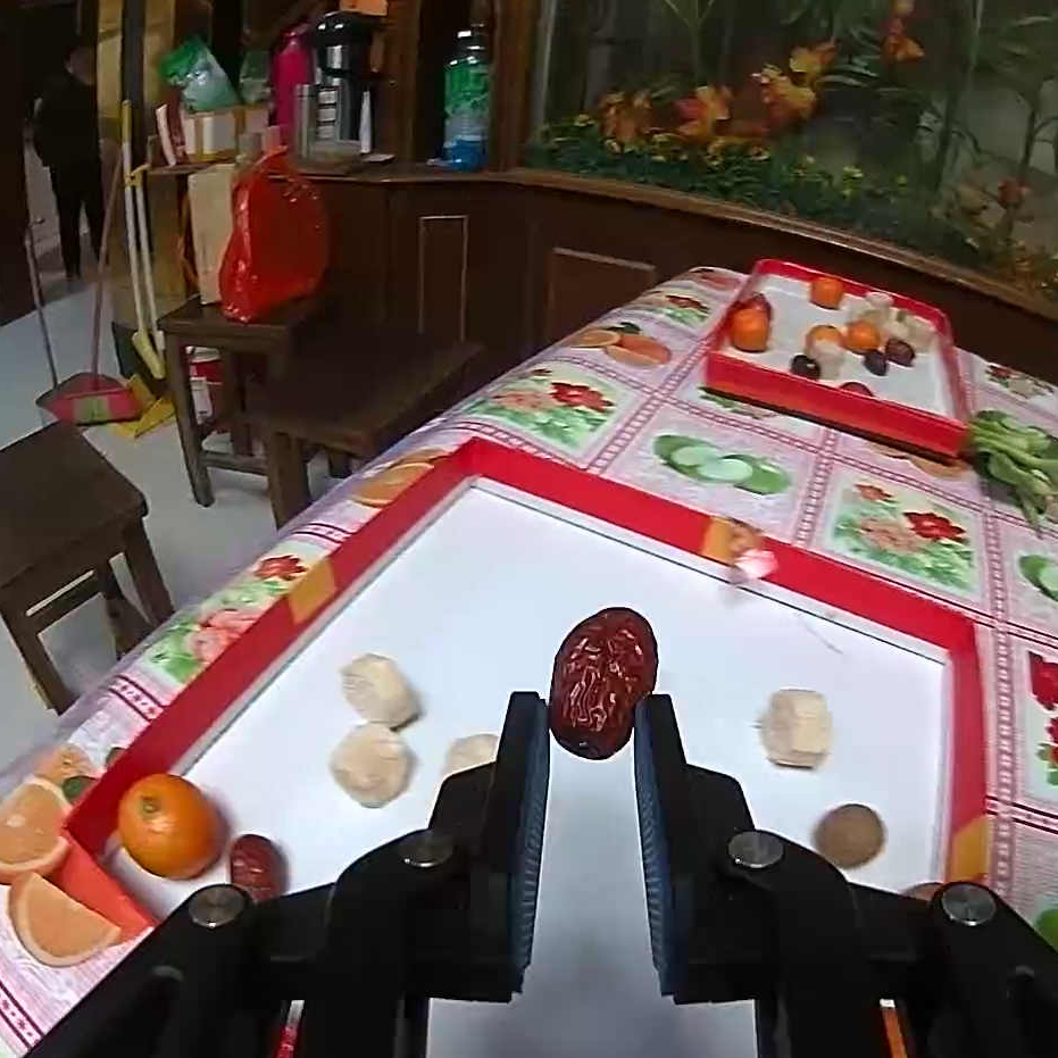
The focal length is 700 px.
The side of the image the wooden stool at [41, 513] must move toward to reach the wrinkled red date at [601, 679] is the right.
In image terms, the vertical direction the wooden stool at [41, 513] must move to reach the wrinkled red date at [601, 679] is down.
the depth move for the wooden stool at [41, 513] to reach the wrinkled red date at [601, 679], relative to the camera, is closer
